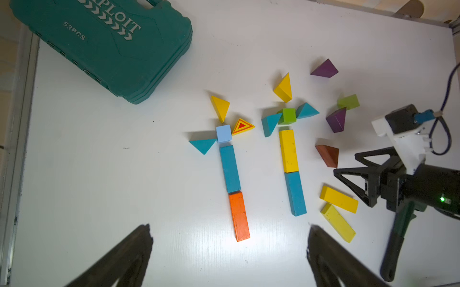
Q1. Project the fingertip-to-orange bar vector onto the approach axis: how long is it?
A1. 16.9 centimetres

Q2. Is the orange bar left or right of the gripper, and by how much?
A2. right 1.9 centimetres

